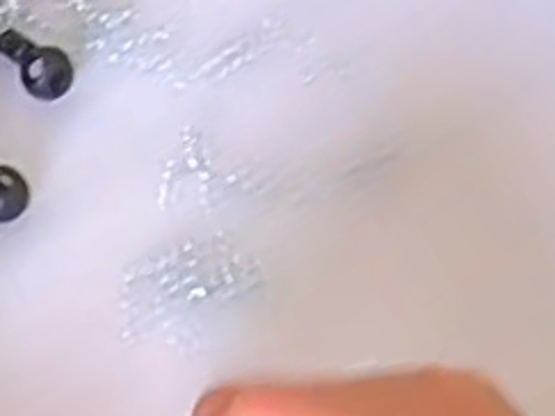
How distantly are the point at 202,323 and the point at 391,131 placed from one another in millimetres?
94

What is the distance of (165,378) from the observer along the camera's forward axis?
35.4 cm

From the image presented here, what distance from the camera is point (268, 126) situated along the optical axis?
16.19 inches

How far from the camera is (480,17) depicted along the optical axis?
441 millimetres

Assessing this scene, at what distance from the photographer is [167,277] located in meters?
0.374

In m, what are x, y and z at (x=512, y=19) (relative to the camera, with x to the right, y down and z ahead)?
(0.078, -0.064, 0.441)

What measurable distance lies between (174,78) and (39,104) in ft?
0.152

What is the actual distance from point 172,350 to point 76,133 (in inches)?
3.49

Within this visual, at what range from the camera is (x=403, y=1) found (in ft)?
1.466

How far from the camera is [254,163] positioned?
15.76 inches

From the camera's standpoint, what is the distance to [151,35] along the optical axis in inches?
17.11

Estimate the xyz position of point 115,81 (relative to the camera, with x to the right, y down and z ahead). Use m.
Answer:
(-0.054, -0.043, 0.424)

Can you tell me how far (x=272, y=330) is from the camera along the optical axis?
36.8cm

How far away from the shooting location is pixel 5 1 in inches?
17.28

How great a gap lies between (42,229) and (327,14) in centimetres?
12.9

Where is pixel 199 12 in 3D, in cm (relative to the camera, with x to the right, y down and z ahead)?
(-2.7, -6.8, 44.2)
